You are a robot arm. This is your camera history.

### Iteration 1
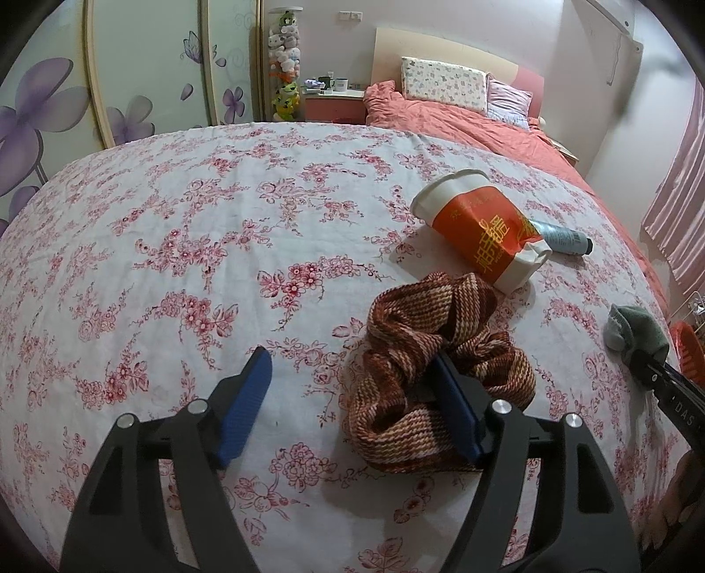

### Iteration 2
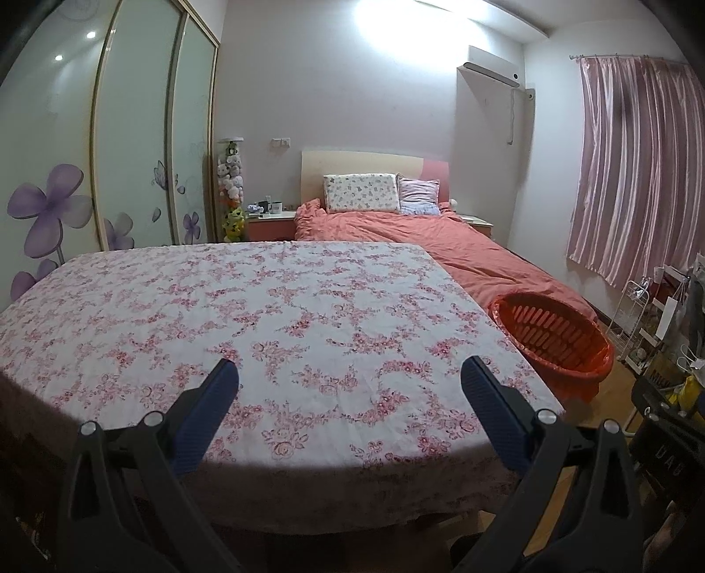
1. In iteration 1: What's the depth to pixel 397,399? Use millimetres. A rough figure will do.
91
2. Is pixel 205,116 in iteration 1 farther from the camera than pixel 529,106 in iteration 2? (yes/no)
no
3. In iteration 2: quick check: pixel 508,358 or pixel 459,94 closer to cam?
pixel 508,358
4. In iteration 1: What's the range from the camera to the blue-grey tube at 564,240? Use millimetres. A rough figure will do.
187
